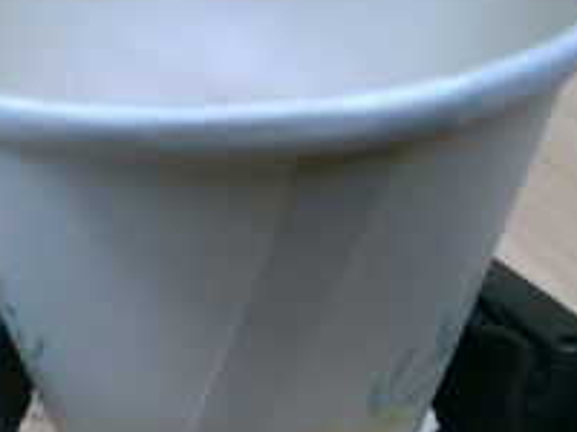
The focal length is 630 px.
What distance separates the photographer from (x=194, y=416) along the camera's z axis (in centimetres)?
5.8

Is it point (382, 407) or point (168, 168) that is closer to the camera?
point (168, 168)

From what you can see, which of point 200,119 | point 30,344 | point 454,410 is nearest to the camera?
point 200,119

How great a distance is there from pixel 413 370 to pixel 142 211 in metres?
0.034

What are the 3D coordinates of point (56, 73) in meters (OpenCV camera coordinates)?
(-0.030, -0.019, 0.079)

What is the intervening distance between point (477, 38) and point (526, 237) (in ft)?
0.360

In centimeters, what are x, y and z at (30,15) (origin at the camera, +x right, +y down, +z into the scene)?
(-3.3, -2.6, 7.6)

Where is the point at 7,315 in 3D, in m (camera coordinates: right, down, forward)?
(-0.029, 0.010, 0.061)

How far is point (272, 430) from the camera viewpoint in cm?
6.0

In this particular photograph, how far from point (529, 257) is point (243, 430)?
5.11 inches

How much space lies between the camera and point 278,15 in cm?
9.0

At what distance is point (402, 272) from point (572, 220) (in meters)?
0.145

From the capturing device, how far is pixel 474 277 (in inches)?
2.47

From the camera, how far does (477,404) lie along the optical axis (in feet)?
0.278

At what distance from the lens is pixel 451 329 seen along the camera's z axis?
6.6cm

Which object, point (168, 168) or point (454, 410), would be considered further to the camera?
point (454, 410)

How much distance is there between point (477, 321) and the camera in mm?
85

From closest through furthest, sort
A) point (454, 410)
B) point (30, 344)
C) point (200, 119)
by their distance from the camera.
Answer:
point (200, 119) → point (30, 344) → point (454, 410)

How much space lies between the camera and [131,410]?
59mm

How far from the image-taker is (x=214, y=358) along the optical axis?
0.175ft

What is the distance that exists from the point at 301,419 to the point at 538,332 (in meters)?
0.032

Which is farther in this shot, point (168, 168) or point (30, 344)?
point (30, 344)
